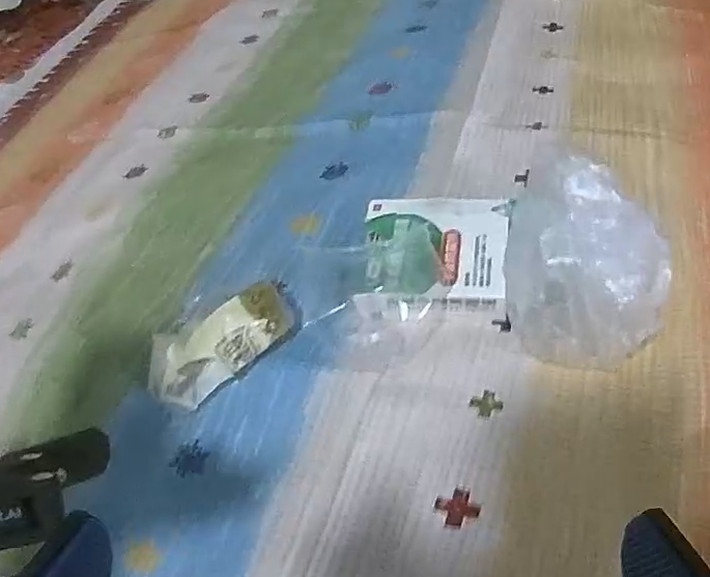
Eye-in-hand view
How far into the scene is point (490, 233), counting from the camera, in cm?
About 35.2 cm.
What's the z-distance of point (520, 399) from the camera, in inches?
About 12.0 in.
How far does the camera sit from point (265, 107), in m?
About 0.556 m.
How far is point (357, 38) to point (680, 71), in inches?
About 12.4 in.
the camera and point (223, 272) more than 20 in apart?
No.
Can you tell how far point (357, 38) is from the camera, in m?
About 0.613 m.
